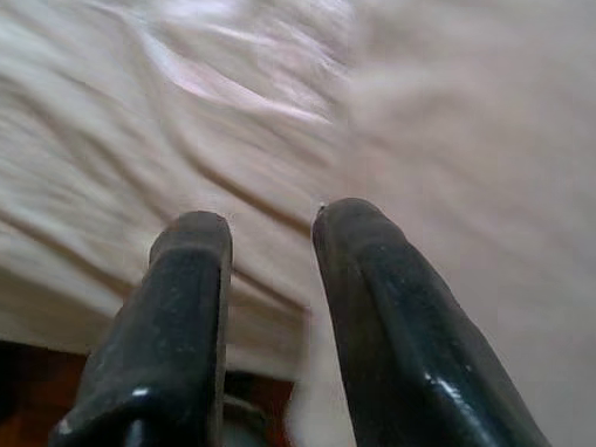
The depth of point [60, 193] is 20.3 centimeters.
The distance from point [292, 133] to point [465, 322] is 14.4 centimeters.
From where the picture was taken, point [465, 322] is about 6.3 centimeters away.
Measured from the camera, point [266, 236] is 19.9 centimeters away.
